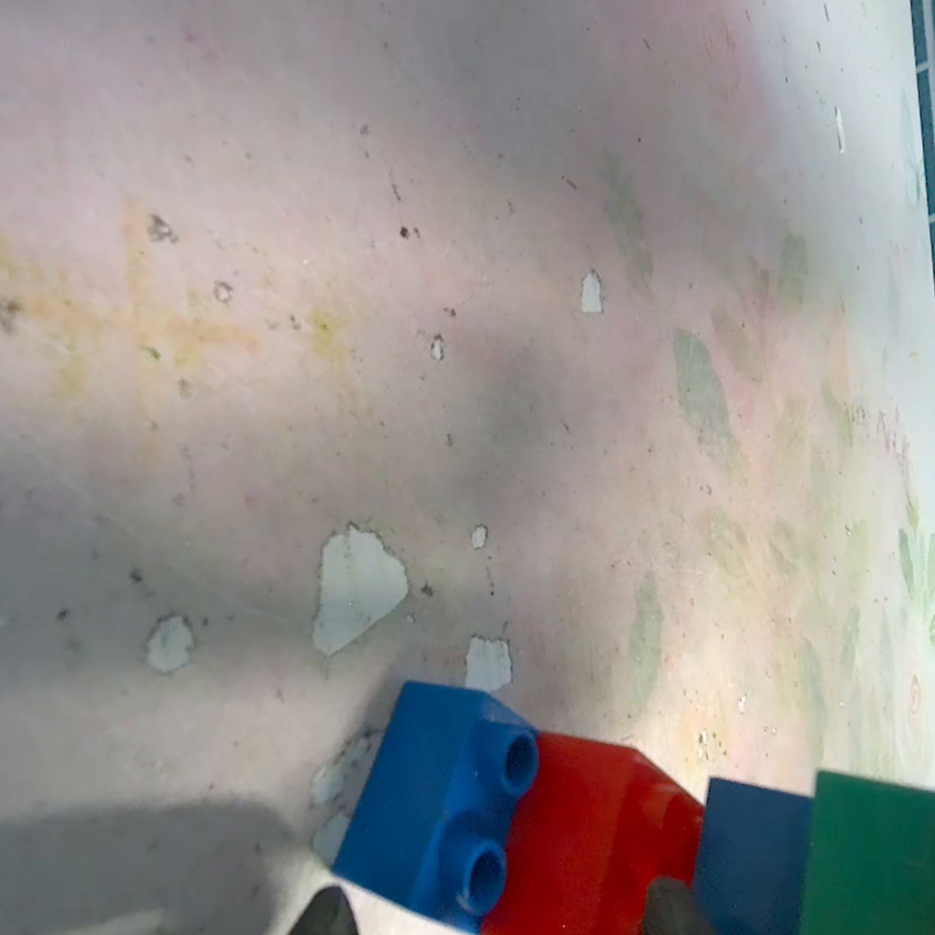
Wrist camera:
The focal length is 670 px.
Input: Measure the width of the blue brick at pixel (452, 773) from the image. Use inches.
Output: 0.9 inches
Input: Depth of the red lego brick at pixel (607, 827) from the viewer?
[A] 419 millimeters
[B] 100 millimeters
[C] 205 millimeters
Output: B
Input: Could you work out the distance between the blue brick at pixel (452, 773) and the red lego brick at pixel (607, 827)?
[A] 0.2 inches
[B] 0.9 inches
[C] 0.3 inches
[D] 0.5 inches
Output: B
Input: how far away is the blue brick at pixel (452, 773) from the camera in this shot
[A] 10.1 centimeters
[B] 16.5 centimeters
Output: A
